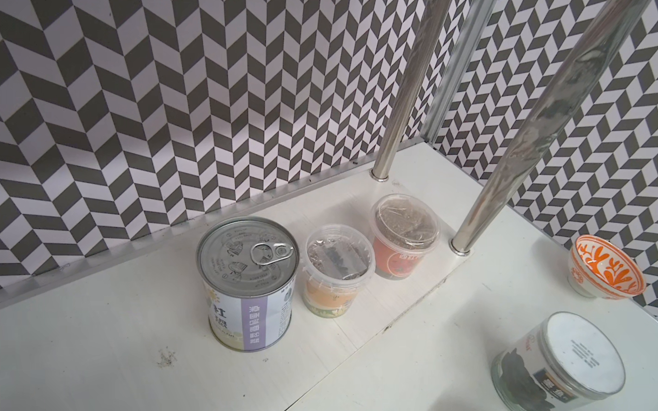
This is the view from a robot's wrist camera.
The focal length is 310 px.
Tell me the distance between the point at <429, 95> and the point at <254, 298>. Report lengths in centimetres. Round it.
65 cm
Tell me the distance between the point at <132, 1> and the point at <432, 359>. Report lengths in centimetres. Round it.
45 cm
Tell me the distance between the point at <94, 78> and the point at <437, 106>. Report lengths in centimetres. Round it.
66 cm
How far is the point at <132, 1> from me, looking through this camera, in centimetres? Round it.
29 cm
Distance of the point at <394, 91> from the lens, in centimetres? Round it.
61 cm
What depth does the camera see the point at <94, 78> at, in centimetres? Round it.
29 cm
